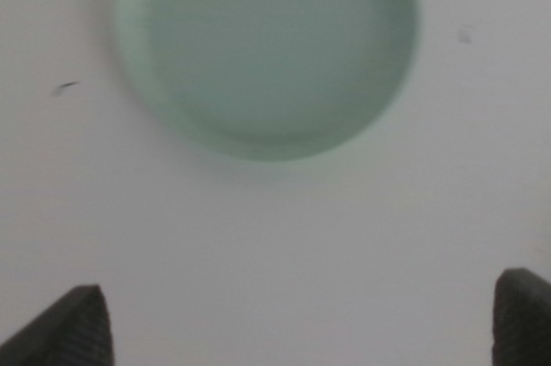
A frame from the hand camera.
### From the tips of the fingers, how far forward along the approach axis is the mint green bowl at (268, 29)?
30.9cm.

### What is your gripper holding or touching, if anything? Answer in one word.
Nothing

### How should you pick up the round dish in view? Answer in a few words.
Grip it gently by the rim

### For a straight-on approach to the mint green bowl at (268, 29), what lateral and vertical repositioning does the gripper need first?
Left: 1.6cm, then up: 0.0cm.

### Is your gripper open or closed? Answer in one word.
Open

